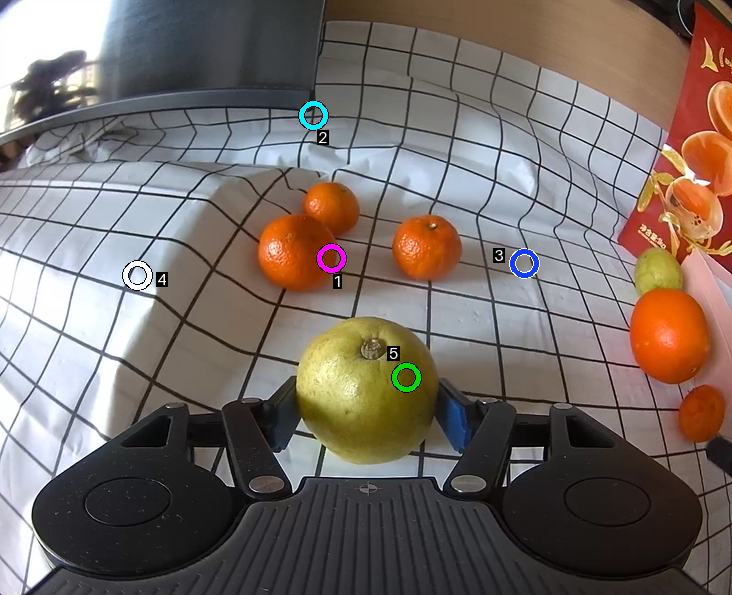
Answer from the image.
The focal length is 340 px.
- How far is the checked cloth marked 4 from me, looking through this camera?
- approximately 16.2 cm
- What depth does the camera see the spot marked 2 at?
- approximately 30.2 cm
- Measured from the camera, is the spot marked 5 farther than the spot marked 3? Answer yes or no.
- no
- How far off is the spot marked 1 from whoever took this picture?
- approximately 20.7 cm
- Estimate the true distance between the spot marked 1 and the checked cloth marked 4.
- approximately 11.8 cm
